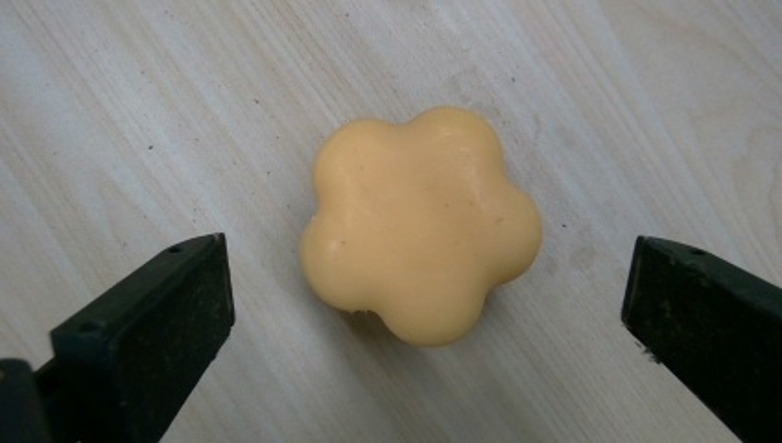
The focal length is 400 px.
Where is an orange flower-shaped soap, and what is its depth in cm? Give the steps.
Pixel: (421, 224)
Edges: (332, 305), (495, 131)
Span in pixels = √((495 - 332)² + (305 - 131)²) = 238 px
Real span ≈ 6.2 cm
Depth = focal length × real span / span in pixels = 400 × 6.2 / 238 = 10.4 cm
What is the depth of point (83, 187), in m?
0.131
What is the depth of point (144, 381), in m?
0.061
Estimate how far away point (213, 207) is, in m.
0.132
